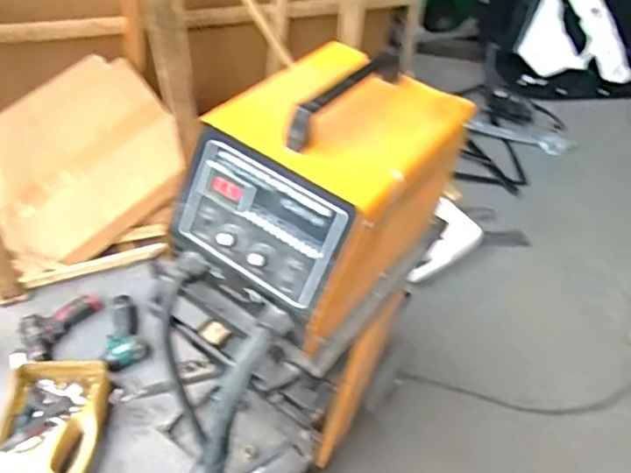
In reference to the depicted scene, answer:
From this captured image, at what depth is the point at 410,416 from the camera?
142.0 cm

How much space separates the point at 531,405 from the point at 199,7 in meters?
1.465

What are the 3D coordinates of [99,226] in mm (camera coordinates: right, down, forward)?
(-641, -30, 1674)

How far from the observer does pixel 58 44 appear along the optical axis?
1.529 m

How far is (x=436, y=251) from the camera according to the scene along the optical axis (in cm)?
148.5

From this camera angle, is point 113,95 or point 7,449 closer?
point 7,449

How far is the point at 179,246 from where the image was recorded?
0.858m

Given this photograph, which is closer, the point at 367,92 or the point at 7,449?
the point at 367,92

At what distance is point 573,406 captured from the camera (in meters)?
1.491

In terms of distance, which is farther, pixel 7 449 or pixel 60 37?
pixel 60 37

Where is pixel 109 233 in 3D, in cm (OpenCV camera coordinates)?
(-59.2, -0.9, 162.3)

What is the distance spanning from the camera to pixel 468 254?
1.507m

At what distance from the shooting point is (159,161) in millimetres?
1687

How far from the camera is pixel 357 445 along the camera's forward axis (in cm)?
137.9

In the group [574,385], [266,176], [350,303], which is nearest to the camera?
[266,176]

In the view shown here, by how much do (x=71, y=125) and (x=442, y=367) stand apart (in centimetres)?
122.0

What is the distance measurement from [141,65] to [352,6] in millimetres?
679

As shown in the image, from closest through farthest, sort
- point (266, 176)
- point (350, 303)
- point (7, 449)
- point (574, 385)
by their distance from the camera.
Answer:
point (266, 176)
point (350, 303)
point (7, 449)
point (574, 385)

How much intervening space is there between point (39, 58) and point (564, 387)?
165.9cm

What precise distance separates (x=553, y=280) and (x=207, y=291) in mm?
1031

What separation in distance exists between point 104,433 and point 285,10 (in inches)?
52.84

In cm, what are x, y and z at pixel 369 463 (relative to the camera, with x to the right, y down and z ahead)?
(12.9, 54.3, 134.6)

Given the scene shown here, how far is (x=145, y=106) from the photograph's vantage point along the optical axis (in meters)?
1.657
